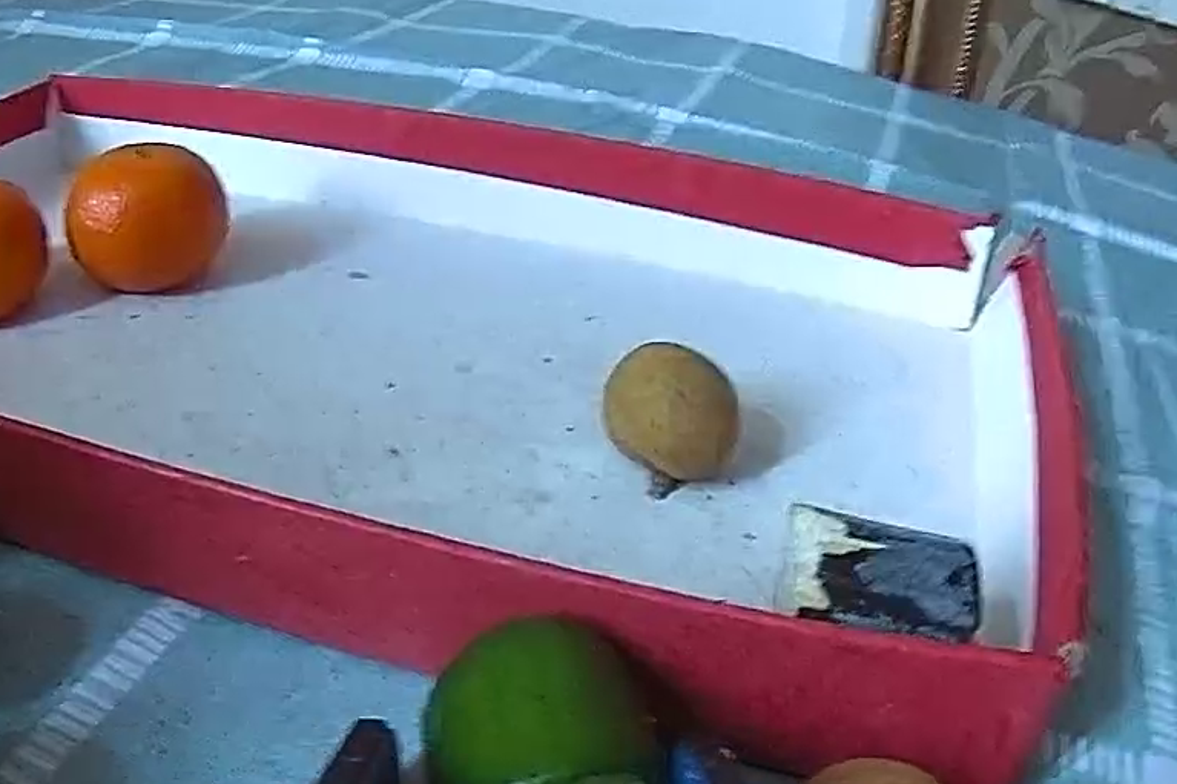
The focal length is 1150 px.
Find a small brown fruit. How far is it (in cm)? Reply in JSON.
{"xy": [665, 398], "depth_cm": 23.4}
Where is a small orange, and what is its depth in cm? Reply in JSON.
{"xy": [145, 210], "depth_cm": 27.6}
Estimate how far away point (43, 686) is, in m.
0.180
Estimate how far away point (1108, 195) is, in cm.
46.9
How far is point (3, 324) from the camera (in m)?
0.275
